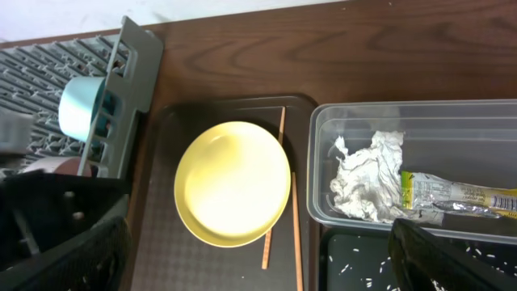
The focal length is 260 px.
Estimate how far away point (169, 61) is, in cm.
52.2
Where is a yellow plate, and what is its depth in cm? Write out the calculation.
Location: (232, 182)
Endpoints: (232, 122), (232, 246)
Size in the image = 246 − 122 = 124 px
Physical size ≈ 19.0 cm
Depth = focal length × physical size ÷ size in the image = 260 × 19.0 ÷ 124 = 39.8 cm
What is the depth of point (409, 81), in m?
0.382
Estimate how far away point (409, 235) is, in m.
0.083
